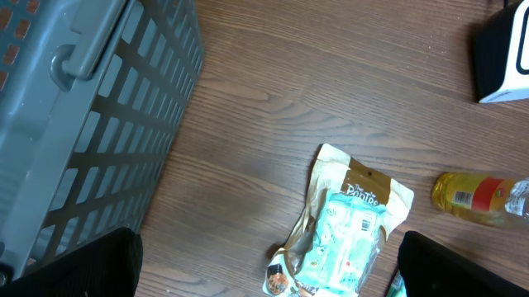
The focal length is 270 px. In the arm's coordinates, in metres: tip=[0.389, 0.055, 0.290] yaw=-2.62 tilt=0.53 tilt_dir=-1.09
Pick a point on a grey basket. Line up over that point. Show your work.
Grey basket: at (94, 95)
Where the gripper would land: (258, 187)
Gap right in the picture ≈ -0.089 m
Gap up in the picture ≈ 0.064 m
Picture right, in the arm's axes = (cos(yaw), sin(yaw)) = (cos(-2.62), sin(-2.62)) = (-0.867, -0.498)
Picture up, in the arm's axes = (-sin(yaw), cos(yaw)) = (0.498, -0.867)
Move = gap right * picture right + gap up * picture up = -0.089 * (-0.867, -0.498) + 0.064 * (0.498, -0.867) = (0.109, -0.011) m
Goal = tip + move = (0.389, 0.055) + (0.109, -0.011) = (0.498, 0.044) m
Distance to move = sqrt(0.109^2 + (-0.011)^2) = 0.110 m
Lined up to begin with (within 0.02 m)? 0.110 >= 0.02, so no
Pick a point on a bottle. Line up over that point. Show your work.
Bottle: at (483, 198)
Where the gripper would land: (258, 187)
Gap right in the picture ≈ 0.265 m
Gap up in the picture ≈ -0.005 m
Picture right, in the arm's axes = (cos(yaw), sin(yaw)) = (cos(-2.62), sin(-2.62)) = (-0.867, -0.498)
Picture up, in the arm's axes = (-sin(yaw), cos(yaw)) = (0.498, -0.867)
Move = gap right * picture right + gap up * picture up = 0.265 * (-0.867, -0.498) + (-0.005) * (0.498, -0.867) = (-0.232, -0.128) m
Goal = tip + move = (0.389, 0.055) + (-0.232, -0.128) = (0.157, -0.073) m
Distance to move = sqrt((-0.232)^2 + (-0.128)^2) = 0.265 m
Lined up to begin with (within 0.02 m)? 0.265 >= 0.02, so no
